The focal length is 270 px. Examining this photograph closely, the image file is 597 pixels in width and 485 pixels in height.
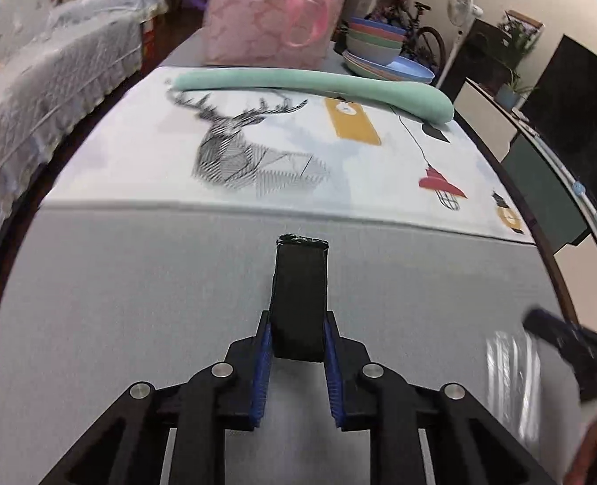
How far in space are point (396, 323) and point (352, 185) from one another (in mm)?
131

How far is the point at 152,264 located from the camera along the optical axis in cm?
15.8

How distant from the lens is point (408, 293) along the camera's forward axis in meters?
0.19

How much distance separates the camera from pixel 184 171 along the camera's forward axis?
0.21 metres

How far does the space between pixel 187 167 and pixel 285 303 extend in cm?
16.2

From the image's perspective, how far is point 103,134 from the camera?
22.3cm

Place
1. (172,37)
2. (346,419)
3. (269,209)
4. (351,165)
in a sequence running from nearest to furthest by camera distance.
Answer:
(346,419) < (269,209) < (351,165) < (172,37)

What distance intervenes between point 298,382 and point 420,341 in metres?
0.09

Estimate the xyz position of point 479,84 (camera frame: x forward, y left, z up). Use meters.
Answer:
(1.207, -1.129, 1.006)

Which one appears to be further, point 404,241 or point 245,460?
point 404,241

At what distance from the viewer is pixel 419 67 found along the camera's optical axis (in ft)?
1.54

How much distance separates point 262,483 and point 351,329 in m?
0.11

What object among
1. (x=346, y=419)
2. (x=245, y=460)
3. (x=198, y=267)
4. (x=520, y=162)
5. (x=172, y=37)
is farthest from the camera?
(x=172, y=37)

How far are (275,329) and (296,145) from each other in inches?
8.00

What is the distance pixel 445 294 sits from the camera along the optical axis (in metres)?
0.20

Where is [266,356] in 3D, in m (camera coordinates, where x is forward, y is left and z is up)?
(0.088, 0.011, -0.039)

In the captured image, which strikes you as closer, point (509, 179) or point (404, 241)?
point (404, 241)

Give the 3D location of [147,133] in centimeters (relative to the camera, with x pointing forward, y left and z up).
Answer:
(23.3, 15.6, 11.4)

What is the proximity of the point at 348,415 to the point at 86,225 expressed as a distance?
211 millimetres

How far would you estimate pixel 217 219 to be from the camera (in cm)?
19.0

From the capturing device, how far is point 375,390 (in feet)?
0.22

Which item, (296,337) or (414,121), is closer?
(296,337)

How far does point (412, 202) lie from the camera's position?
0.829 ft
